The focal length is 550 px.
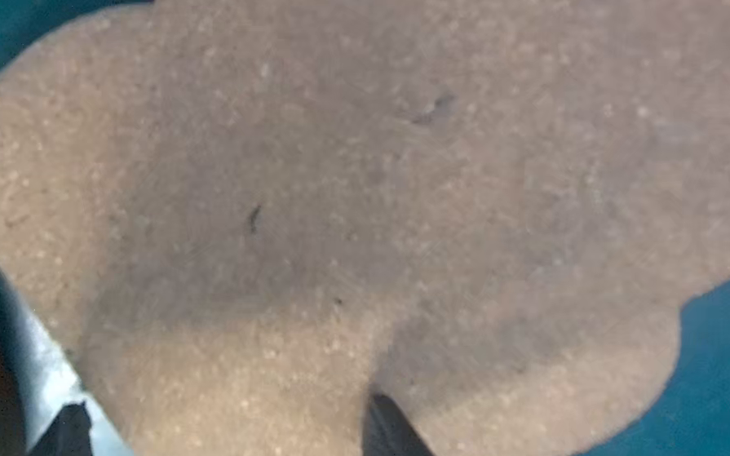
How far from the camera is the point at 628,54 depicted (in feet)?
0.284

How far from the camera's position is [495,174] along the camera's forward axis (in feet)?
0.297

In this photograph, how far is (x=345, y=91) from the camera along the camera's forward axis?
7.8cm

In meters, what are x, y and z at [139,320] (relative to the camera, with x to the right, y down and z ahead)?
(-0.037, 0.014, 0.087)

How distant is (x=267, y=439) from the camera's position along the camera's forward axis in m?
0.105

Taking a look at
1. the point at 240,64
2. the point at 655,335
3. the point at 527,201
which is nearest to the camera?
the point at 240,64

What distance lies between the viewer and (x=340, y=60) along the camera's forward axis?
0.249 ft

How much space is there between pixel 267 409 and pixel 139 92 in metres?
0.058

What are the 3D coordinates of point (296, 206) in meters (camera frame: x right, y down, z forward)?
(-0.011, -0.003, 0.084)

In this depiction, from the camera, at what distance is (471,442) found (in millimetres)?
117

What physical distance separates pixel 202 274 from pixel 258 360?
18mm

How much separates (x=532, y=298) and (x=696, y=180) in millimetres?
29

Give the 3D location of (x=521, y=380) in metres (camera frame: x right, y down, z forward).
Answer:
(0.025, 0.023, 0.112)

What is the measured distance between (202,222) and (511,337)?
0.056m

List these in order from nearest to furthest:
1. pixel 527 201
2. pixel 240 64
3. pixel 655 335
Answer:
pixel 240 64 < pixel 527 201 < pixel 655 335

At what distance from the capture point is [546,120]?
88 mm

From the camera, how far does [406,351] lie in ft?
0.337

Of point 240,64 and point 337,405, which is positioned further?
point 337,405

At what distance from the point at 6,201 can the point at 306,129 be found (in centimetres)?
4.6

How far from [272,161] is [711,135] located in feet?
0.212

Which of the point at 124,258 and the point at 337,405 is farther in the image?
the point at 337,405

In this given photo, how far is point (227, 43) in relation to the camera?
0.070 m
